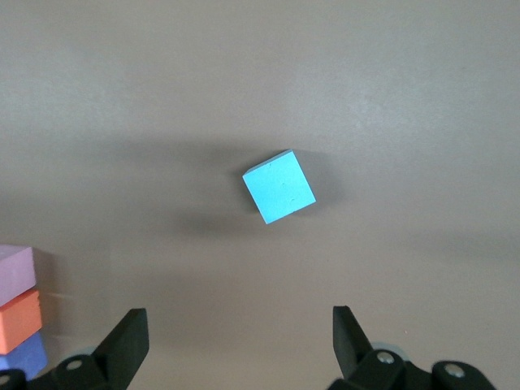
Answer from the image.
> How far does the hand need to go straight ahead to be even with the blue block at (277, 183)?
17.3 centimeters.
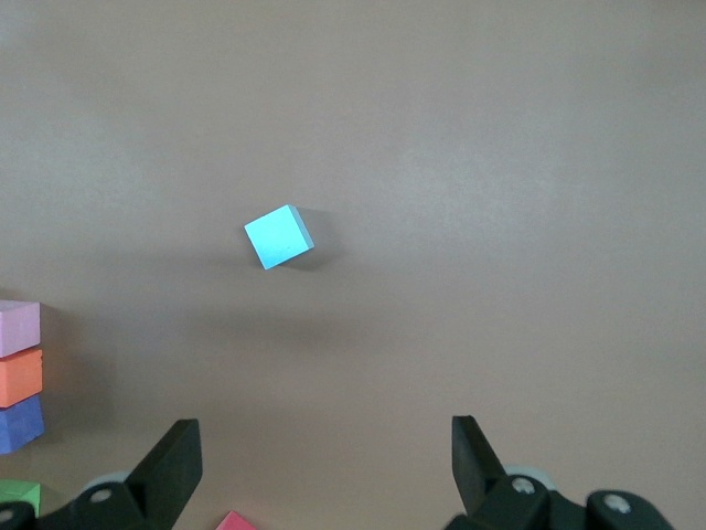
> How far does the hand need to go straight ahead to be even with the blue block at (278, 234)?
35.2 centimeters.
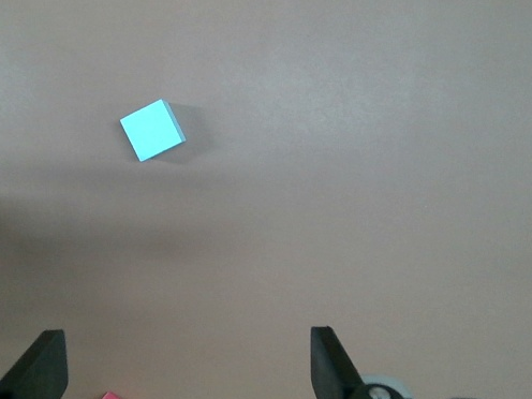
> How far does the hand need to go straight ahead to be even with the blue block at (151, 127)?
36.5 centimeters.
